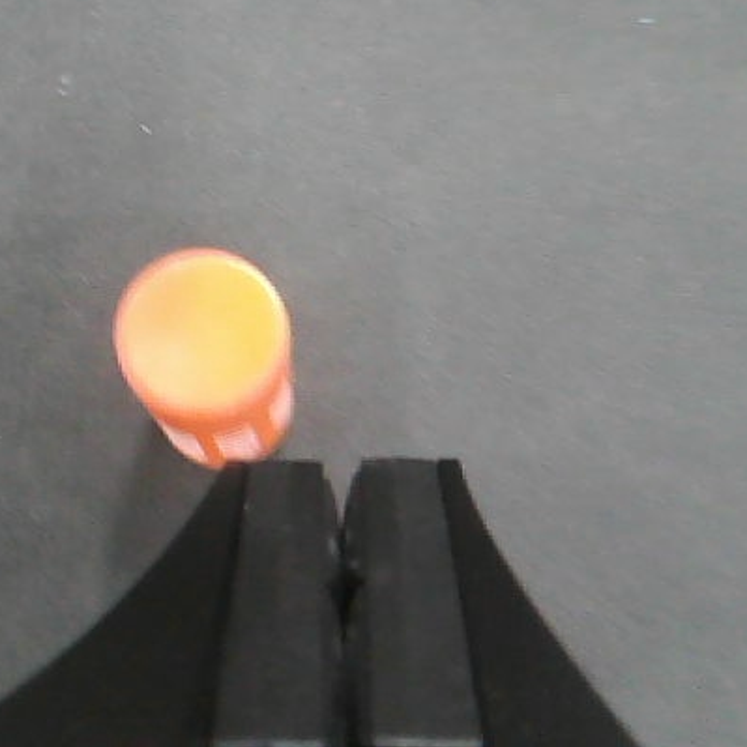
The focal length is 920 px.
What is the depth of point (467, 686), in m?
0.076
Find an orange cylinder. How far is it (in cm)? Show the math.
Position in the image: (203, 332)
Edges: (118, 358), (291, 358)
Apparent size = 291 − 118 = 173 px
Physical size ≈ 4.6 cm
Distance = focal length × physical size / apparent size = 920 × 4.6 / 173 = 24.5 cm
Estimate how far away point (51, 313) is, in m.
0.326
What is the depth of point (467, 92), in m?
0.361
